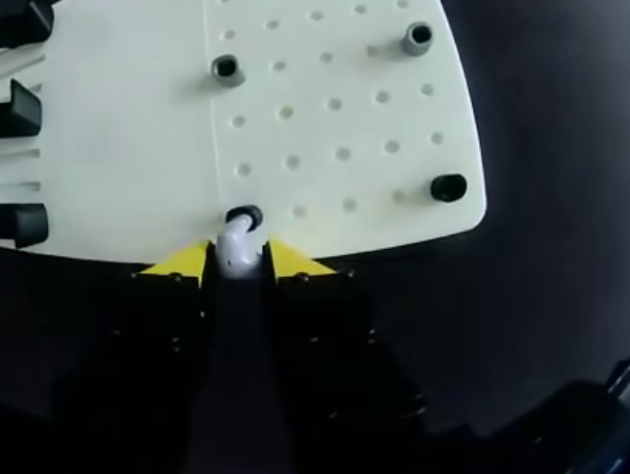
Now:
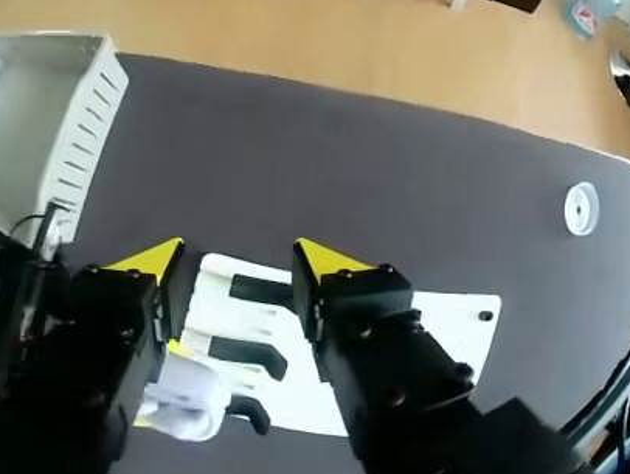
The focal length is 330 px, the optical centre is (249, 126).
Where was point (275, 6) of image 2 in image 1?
out of view
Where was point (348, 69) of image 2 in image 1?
out of view
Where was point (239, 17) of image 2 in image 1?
out of view
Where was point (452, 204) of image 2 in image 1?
out of view
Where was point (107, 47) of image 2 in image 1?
out of view
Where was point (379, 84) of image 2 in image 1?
out of view
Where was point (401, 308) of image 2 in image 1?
on the gripper
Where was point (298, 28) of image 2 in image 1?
out of view
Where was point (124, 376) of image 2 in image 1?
on the gripper
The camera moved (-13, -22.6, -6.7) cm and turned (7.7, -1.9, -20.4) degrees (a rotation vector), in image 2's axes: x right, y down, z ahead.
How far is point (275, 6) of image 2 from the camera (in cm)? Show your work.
Same point in image 1: out of view, so can't triangulate
Depth ≈ 133.9 cm
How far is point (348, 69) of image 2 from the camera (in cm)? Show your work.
Same point in image 1: out of view, so can't triangulate
Depth ≈ 117.7 cm
